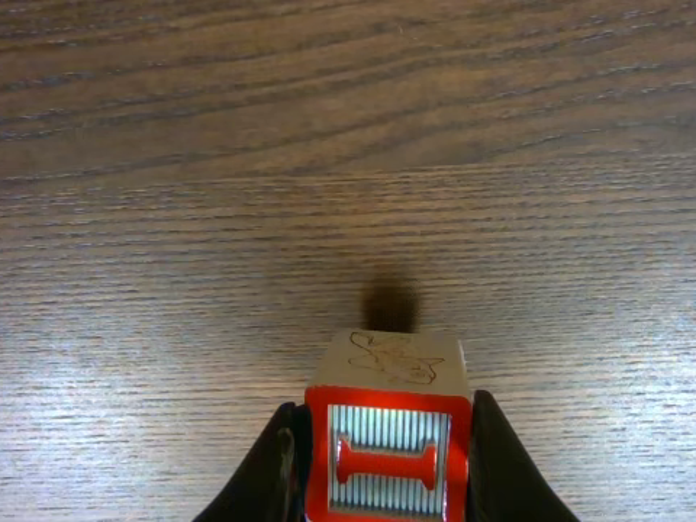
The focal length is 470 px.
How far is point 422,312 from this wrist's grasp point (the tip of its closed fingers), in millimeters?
36

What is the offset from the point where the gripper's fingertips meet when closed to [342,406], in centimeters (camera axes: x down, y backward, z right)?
(-0.7, 0.8, -0.5)

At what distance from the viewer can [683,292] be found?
0.114 metres

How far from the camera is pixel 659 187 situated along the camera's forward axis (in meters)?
0.107

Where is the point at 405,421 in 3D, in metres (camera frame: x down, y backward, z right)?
(0.029, -0.085, 0.010)

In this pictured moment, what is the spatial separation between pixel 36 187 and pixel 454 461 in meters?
0.114

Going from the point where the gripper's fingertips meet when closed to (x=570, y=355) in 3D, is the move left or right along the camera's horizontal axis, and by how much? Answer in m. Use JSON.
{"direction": "right", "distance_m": 0.055}

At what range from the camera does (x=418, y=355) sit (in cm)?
10.1

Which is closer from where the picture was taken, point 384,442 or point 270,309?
point 384,442

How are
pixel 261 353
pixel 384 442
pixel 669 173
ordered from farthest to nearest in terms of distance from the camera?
pixel 261 353 → pixel 669 173 → pixel 384 442

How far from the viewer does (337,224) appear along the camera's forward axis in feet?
0.378

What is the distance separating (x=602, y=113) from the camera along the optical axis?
0.103 metres

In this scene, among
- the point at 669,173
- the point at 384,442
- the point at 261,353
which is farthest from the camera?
the point at 261,353

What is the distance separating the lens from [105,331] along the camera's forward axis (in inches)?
5.07

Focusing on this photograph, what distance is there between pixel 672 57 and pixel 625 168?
0.082ft

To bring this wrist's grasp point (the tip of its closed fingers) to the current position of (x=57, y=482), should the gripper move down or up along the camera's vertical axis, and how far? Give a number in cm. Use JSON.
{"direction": "down", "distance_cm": 3.3}

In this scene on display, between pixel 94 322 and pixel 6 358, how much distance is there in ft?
0.096

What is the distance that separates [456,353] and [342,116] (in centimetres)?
5.9

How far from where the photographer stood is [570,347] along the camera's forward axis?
0.121m

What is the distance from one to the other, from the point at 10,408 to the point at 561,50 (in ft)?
0.565

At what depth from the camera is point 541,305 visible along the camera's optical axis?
4.65 inches

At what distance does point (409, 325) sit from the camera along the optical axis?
122 millimetres

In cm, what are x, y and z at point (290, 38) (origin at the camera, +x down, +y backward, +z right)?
(-4.9, -10.3, -1.2)

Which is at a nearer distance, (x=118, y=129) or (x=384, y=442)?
(x=384, y=442)

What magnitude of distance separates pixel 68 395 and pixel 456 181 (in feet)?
0.398

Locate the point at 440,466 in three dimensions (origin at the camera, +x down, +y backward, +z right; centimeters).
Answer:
(3.7, -8.4, 1.7)

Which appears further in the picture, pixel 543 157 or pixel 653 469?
pixel 653 469
